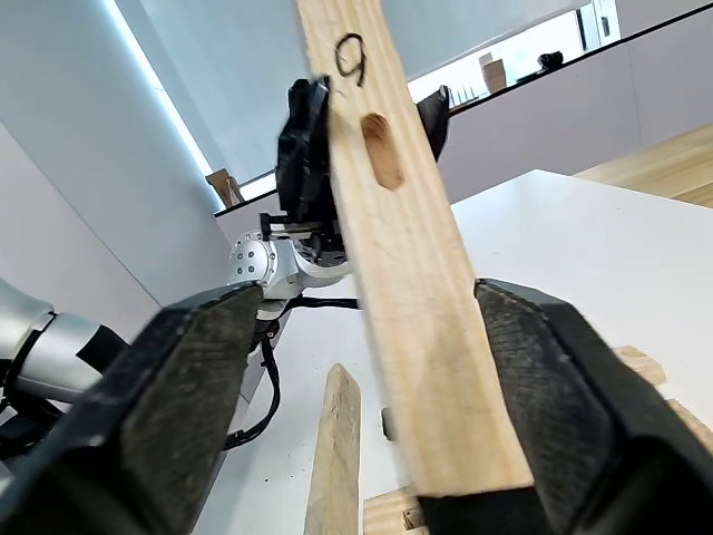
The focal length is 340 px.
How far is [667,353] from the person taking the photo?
11.55 inches

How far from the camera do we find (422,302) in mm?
111

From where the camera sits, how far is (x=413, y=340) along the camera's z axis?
106 mm

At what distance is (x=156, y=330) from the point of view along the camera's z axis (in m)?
0.07

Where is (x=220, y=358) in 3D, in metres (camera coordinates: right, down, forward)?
(-0.032, 0.017, 0.076)

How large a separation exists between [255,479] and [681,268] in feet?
1.73

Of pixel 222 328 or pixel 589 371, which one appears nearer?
pixel 589 371

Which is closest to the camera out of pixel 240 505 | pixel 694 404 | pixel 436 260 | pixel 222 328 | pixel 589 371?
pixel 589 371

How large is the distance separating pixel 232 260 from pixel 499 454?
10.87 inches

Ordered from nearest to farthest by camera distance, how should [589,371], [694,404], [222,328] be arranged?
1. [589,371]
2. [222,328]
3. [694,404]

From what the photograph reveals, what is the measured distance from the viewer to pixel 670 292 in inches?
13.99

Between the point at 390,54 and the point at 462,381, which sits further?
the point at 390,54

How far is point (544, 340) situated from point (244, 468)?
414 millimetres

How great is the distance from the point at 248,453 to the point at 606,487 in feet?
1.41

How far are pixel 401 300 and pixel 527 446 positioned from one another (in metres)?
0.05

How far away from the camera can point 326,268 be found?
25.7cm

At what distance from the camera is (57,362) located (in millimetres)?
266

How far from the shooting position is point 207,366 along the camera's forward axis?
7.1 centimetres

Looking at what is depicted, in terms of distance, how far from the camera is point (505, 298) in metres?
0.08

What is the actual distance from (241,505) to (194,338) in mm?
360

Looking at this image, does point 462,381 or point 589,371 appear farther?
point 462,381

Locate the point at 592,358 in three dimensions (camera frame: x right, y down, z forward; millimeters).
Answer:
(39, 13, 57)

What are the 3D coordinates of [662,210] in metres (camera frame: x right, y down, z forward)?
(0.458, -0.108, 0.512)
